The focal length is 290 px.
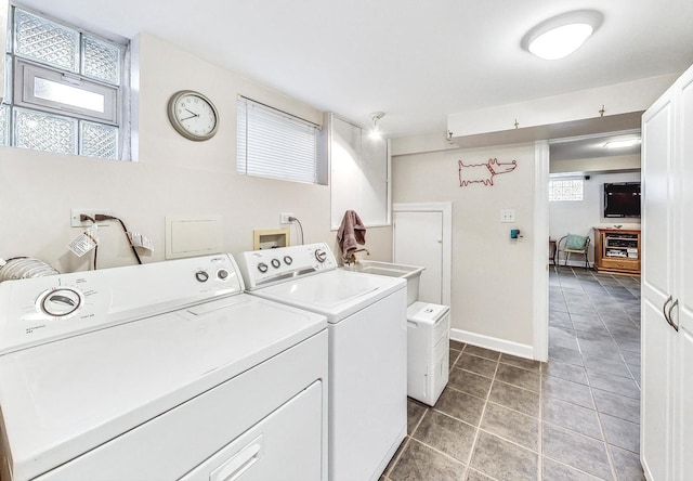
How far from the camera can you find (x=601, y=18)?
1343 mm

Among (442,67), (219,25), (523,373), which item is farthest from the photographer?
(523,373)

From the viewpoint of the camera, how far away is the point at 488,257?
9.71ft

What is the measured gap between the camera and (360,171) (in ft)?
9.63

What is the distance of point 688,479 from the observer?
1059 millimetres

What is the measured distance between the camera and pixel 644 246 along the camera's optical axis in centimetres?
147

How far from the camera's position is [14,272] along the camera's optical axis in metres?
1.03

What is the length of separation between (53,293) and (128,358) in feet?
1.57

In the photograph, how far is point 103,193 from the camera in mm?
1309

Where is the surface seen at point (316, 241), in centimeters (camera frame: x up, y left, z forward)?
(0, 25, 241)

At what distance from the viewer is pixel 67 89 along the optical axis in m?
1.37

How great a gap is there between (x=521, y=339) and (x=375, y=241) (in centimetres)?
171

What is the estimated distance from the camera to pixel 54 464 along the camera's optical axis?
19.9 inches

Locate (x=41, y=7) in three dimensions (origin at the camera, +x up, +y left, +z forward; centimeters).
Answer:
(101, 132, 126)

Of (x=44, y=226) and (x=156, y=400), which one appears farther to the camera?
(x=44, y=226)

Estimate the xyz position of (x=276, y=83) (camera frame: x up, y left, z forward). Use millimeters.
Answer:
(1075, 480, 2002)

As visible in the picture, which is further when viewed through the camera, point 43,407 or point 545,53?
point 545,53

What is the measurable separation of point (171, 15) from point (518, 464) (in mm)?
2851

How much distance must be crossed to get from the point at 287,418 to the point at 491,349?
8.67 ft

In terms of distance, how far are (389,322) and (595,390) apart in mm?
1955

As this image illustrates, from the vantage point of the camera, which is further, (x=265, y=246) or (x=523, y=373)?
(x=523, y=373)

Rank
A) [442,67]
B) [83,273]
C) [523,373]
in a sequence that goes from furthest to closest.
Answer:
[523,373], [442,67], [83,273]

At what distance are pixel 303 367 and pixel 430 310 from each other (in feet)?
4.92
